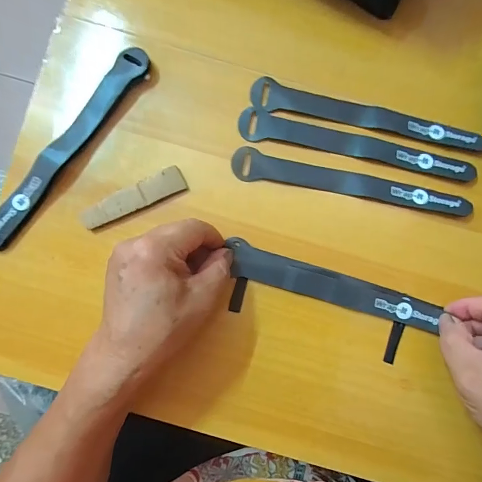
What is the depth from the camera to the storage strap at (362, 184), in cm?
30.0
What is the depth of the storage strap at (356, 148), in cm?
30.1
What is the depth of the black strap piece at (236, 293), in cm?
29.6
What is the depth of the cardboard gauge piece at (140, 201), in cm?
29.6
